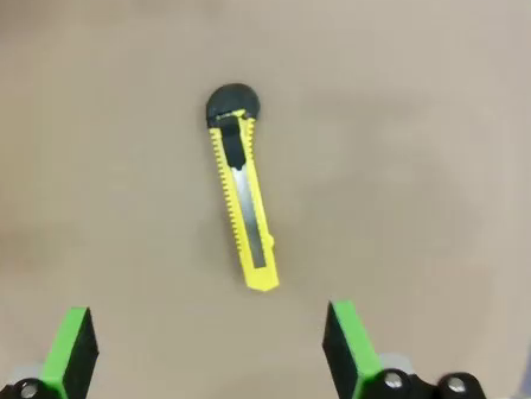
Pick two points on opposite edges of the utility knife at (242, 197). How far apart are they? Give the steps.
True size ≈ 14.5 cm
Opposite edges: (230, 85), (252, 289)
Size in pixels = sqrt((252 - 230)^2 + (289 - 85)^2) = 205 px
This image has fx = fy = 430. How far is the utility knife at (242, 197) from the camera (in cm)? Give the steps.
Distance from the camera = focal length * true size / size in pixels = 430 * 14.5 / 205 = 30.4 cm
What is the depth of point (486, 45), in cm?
27.5
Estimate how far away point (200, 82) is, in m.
0.301
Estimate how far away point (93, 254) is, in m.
0.321
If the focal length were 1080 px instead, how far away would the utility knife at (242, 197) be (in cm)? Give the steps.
Distance from the camera = focal length * true size / size in pixels = 1080 * 14.5 / 205 = 76.4 cm
